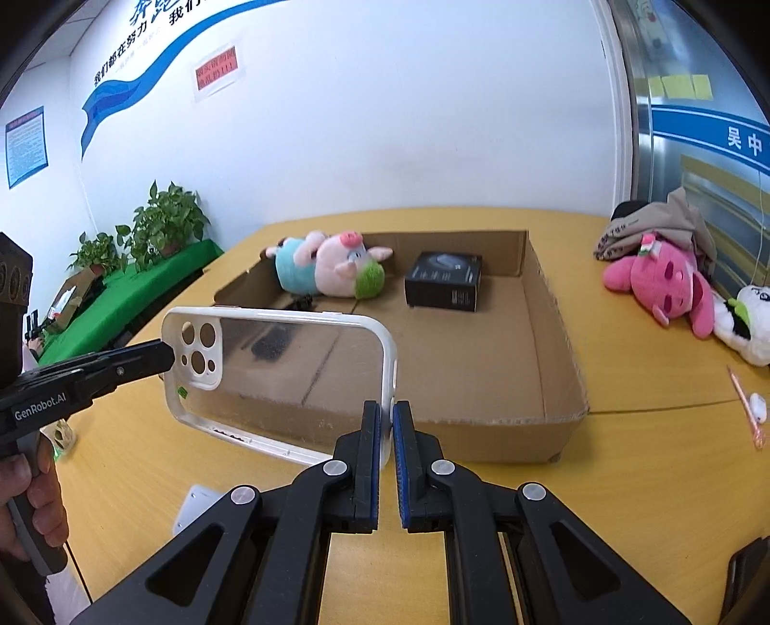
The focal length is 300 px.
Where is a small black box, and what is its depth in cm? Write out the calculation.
Pixel: (442, 281)
Edges: (405, 278), (479, 283)
Apparent size = sqrt((479 - 405)^2 + (283 - 278)^2) = 74 px
True size ≈ 10.1 cm
Distance = focal length * true size / apparent size = 300 * 10.1 / 74 = 40.9 cm
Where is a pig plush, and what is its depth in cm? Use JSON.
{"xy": [335, 265], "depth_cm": 41.9}
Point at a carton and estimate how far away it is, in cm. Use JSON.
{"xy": [490, 381], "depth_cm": 29.8}
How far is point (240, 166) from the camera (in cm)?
94.4
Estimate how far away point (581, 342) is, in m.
0.322
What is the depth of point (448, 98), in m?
0.665
